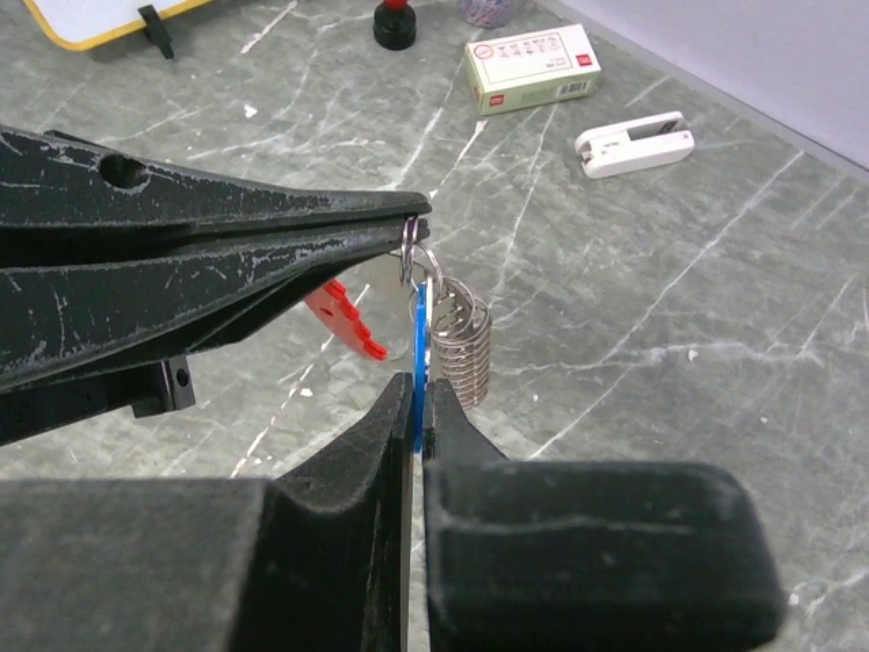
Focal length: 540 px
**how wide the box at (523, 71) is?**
About 61 mm, judging by the image.

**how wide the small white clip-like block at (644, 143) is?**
About 43 mm, judging by the image.

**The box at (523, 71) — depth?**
The depth is 468 mm.

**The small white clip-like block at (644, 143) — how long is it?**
It comes to about 100 mm.

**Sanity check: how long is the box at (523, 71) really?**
Roughly 117 mm.

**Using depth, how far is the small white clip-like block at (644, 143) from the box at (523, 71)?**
approx 124 mm

